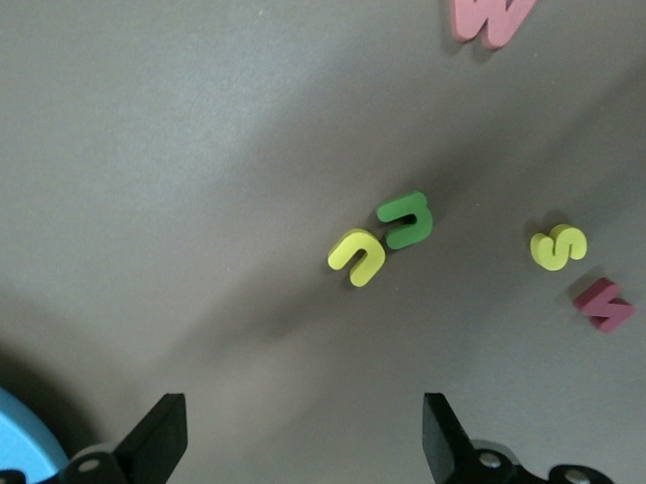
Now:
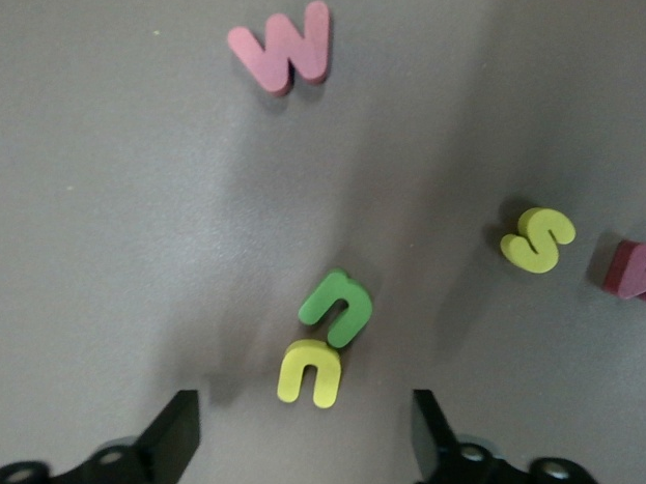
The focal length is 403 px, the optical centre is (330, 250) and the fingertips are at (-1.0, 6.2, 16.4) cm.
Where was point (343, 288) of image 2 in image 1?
[420, 208]
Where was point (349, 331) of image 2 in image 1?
[405, 240]
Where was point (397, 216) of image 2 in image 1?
[481, 179]
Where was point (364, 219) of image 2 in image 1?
[459, 168]
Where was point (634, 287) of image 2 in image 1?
[594, 310]
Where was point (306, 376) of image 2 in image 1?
[355, 257]
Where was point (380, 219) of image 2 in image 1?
[469, 174]
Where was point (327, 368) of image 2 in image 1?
[373, 259]
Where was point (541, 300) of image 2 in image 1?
[533, 288]
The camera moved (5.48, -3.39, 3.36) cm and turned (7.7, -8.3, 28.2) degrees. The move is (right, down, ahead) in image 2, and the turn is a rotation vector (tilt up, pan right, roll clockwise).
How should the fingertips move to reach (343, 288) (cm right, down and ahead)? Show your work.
Match in image 1: (420, 208)
Lens distortion: small
Corrected for the turn = (420, 208) rotated by (-7.7, 8.3, -28.2) degrees = (461, 207)
Parallax in x = 461 - 343 = 118 px
Pixels from centre = 461 - 330 = 131 px
Depth = (focal length * move right - pixels from centre * move ahead) / parallax = (403 * 5.48 - 131 * 3.36) / 118 = (2208.44 - 440.16) / 118 = 1768.28 / 118 = 15.0 cm
Right of the camera = (x - centre x) * depth / focal length = (343 - 330) * 15.0 / 403 = 0.5 cm
Down from the camera = (y - centre y) * depth / focal length = (288 - 250) * 15.0 / 403 = 1.4 cm
Offset = (right, down, depth) - fingertips = (0.5, 1.4, 15.0) - (-1.0, 6.2, 16.4) = (1.5, -4.8, -1.4) cm
Between the fingers? no
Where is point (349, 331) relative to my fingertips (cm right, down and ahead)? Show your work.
Match in image 1: (405, 240)
Lens distortion: small
Corrected for the turn = (405, 240) rotated by (-7.7, 8.3, -28.2) degrees = (464, 243)
Parallax in x = 464 - 349 = 115 px
Pixels from centre = 464 - 330 = 134 px
Depth = (focal length * move right - pixels from centre * move ahead) / parallax = (403 * 5.48 - 134 * 3.36) / 115 = (2208.44 - 450.24) / 115 = 1758.2 / 115 = 15.3 cm
Right of the camera = (x - centre x) * depth / focal length = (349 - 330) * 15.3 / 403 = 0.7 cm
Down from the camera = (y - centre y) * depth / focal length = (331 - 250) * 15.3 / 403 = 3.1 cm
Offset = (right, down, depth) - fingertips = (0.7, 3.1, 15.3) - (-1.0, 6.2, 16.4) = (1.7, -3.1, -1.1) cm
Between the fingers? no
